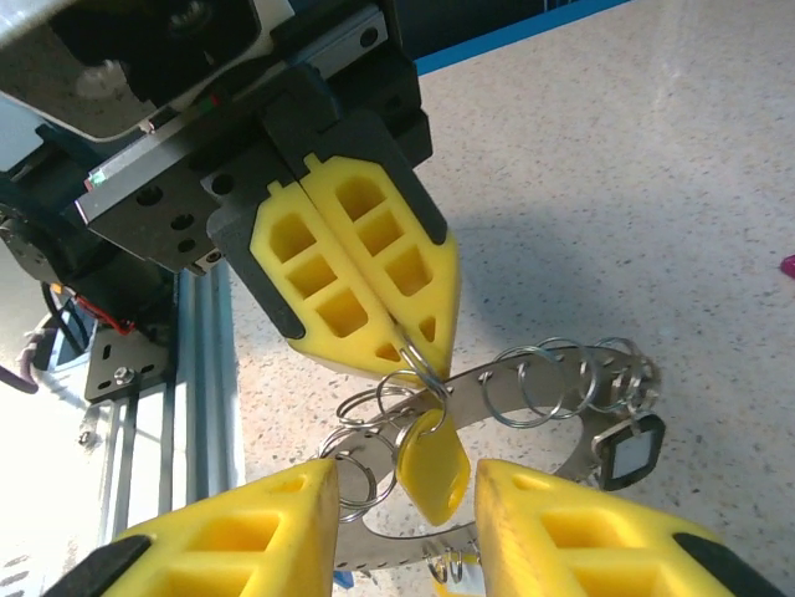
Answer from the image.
Prompt: If the arms must not cross, with one working from the image's left and the other from its right, which object goes to the left arm, the yellow-tagged key seen at (431, 472) or the black-tagged key seen at (627, 448)?
A. the black-tagged key B. the yellow-tagged key
Response: B

Prompt: Would packing the black-tagged key seen at (627, 448) away shrink the tally of items right of the gripper in the camera's view?
A. no B. yes
Response: B

